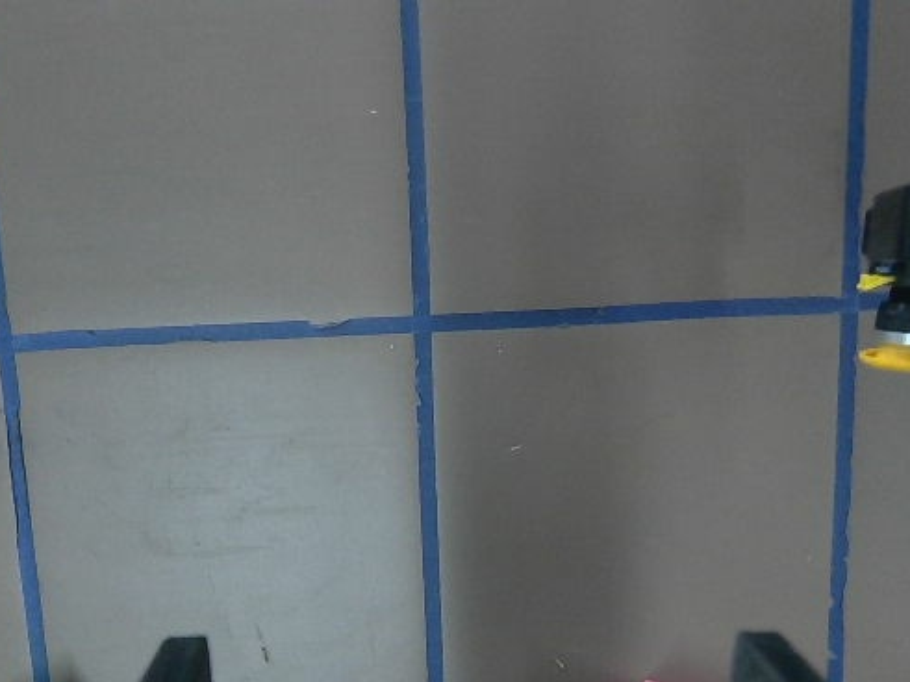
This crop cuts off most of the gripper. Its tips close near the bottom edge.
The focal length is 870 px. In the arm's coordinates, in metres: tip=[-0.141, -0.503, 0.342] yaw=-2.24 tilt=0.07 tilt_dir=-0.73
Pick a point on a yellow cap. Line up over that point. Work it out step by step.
Yellow cap: pixel (905, 360)
Where the gripper would land: (439, 429)
Offset right in the picture ≈ 0.192 m
Offset up in the picture ≈ 0.043 m
Picture right, in the arm's axes = (cos(yaw), sin(yaw)) = (cos(-2.24), sin(-2.24)) = (-0.620, -0.784)
Picture up, in the arm's axes = (-sin(yaw), cos(yaw)) = (0.784, -0.620)
Move = offset right · picture right + offset up · picture up = 0.192 · (-0.620, -0.784) + 0.043 · (0.784, -0.620) = (-0.085, -0.177) m
New position = tip + move = (-0.141, -0.503) + (-0.085, -0.177) = (-0.226, -0.680) m
Length of the move = √((-0.085)² + (-0.177)²) = 0.196 m
Already lined up (within 0.02 m)? 0.196 ≥ 0.02, so no
